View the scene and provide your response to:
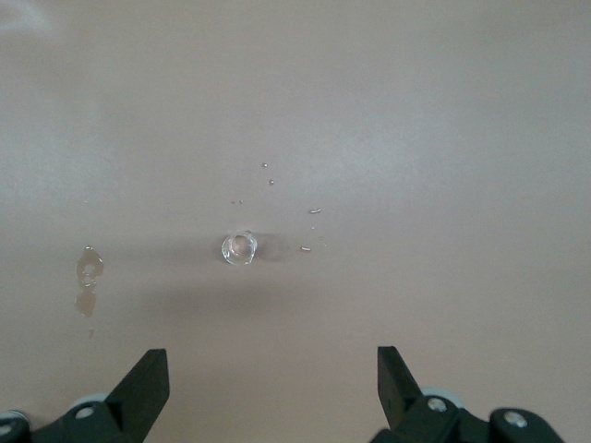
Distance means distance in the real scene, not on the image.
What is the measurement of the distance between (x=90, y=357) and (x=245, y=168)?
0.435 metres

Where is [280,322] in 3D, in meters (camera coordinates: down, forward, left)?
(0.175, 0.626, 0.030)

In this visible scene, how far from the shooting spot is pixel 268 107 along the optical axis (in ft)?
1.954

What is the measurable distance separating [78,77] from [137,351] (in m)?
0.479

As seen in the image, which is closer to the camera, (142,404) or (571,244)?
(142,404)

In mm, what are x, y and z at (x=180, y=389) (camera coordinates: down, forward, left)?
(298, 635, 209)

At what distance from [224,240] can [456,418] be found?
54.2cm

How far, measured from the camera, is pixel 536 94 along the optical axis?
23.42 inches

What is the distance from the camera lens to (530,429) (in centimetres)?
9.1

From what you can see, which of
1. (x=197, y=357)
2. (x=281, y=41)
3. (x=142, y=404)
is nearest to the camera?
(x=142, y=404)

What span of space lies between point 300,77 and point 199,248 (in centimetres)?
33.5

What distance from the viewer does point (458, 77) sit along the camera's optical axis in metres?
0.592

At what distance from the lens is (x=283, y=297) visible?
0.623 m

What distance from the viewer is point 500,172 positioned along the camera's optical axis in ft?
1.987

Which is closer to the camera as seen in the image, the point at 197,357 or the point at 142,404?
the point at 142,404

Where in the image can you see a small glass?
[239, 248]

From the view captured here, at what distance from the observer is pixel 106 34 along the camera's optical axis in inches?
23.01

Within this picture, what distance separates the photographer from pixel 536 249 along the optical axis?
2.025 feet
